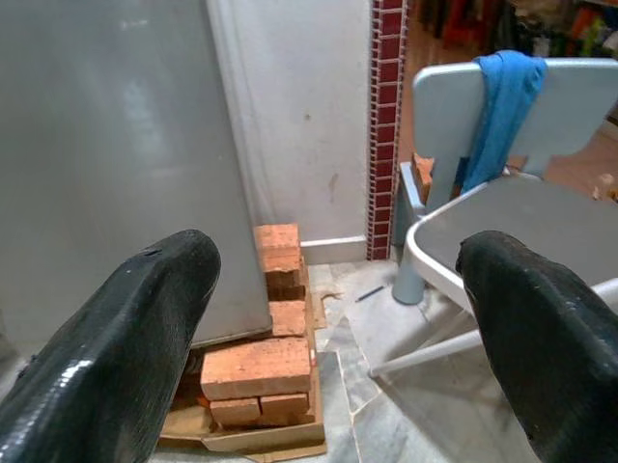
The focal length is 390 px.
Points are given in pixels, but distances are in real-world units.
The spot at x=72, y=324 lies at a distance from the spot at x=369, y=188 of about 104 cm.
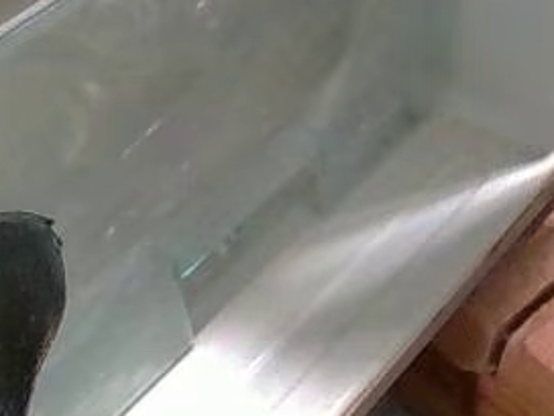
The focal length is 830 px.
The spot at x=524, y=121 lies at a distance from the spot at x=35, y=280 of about 46 cm.
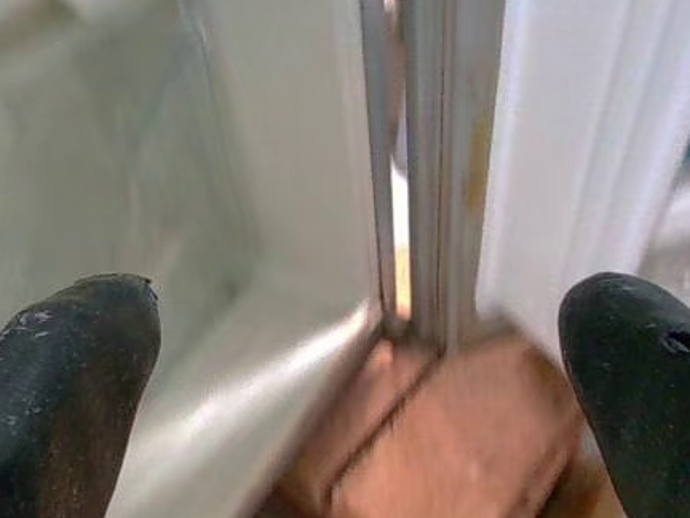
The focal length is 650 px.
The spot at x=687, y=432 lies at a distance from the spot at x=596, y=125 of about 20 cm.
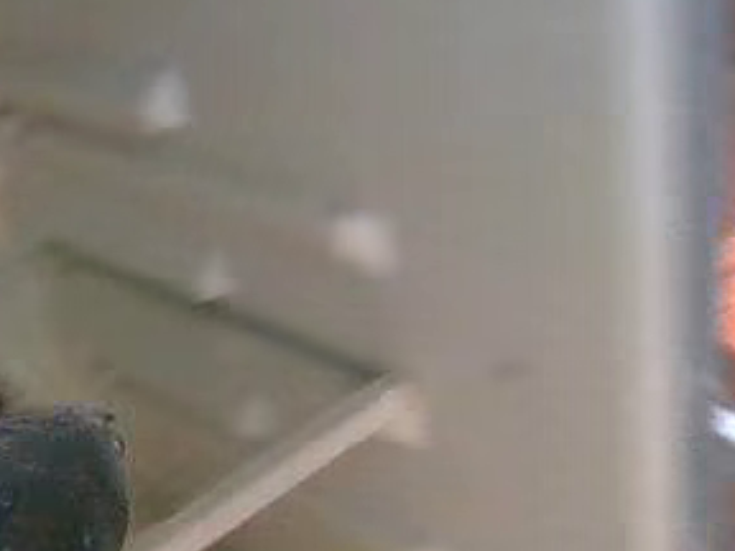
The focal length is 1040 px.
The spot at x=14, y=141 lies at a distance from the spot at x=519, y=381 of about 25 cm.
